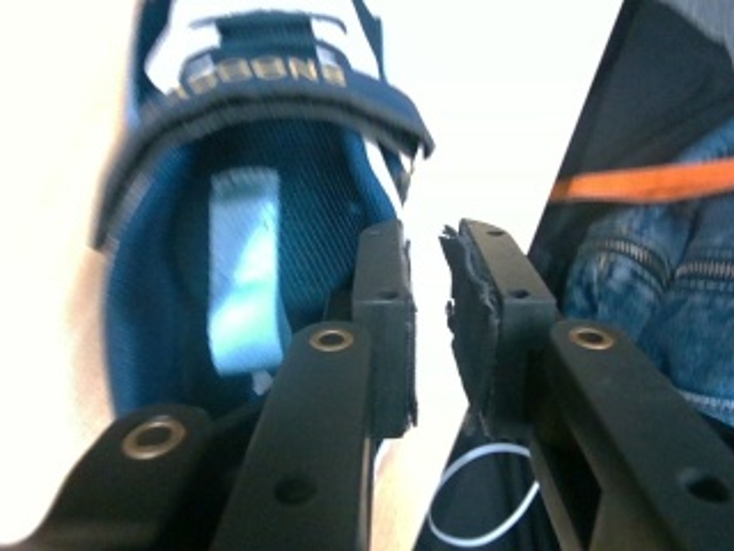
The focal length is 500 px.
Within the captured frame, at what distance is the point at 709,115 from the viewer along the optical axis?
267mm

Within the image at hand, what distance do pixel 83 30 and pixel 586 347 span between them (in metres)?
0.211

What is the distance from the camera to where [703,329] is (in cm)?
19.8

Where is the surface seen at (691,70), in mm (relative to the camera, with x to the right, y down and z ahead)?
(206, -130, 302)

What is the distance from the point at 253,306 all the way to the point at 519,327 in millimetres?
80

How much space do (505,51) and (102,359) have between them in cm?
20.7

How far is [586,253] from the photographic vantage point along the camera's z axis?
0.270 meters

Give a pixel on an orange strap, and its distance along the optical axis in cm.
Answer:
(714, 175), 23.1 cm

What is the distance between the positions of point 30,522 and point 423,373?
15.1 centimetres

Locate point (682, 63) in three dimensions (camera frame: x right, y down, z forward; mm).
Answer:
(199, -134, 301)

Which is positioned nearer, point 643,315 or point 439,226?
point 439,226

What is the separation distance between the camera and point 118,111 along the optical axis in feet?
0.633

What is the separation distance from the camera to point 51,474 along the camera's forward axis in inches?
7.26

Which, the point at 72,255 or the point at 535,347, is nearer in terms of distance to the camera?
the point at 535,347

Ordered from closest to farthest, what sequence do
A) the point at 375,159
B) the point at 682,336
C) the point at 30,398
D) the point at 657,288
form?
the point at 375,159
the point at 30,398
the point at 682,336
the point at 657,288

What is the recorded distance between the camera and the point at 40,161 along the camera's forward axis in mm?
189

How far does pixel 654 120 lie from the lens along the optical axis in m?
0.284

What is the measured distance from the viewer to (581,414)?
63 millimetres
